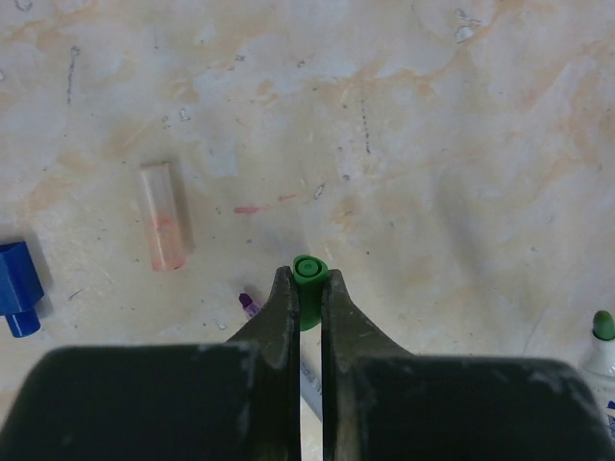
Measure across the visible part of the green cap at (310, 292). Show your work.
Real span ≈ 2.6 cm
Edges: (310, 255), (310, 328)
Span in the image = 328 - 255 = 73 px
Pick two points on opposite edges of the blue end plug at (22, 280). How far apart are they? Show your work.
Real span ≈ 3.4 cm
Edges: (22, 242), (22, 336)
Span in the image = 336 - 242 = 94 px
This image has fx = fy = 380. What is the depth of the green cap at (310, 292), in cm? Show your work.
Distance = focal length · real span / span in the image = 380 · 2.6 / 73 = 13.5 cm
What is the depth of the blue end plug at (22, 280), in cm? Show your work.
Distance = focal length · real span / span in the image = 380 · 3.4 / 94 = 13.7 cm
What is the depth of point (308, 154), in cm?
14.9
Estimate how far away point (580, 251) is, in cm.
19.6
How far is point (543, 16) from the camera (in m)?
0.154
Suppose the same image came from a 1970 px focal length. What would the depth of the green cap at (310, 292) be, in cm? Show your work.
Distance = focal length · real span / span in the image = 1970 · 2.6 / 73 = 70.2 cm
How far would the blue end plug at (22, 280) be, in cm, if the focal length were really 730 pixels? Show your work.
Distance = focal length · real span / span in the image = 730 · 3.4 / 94 = 26.4 cm
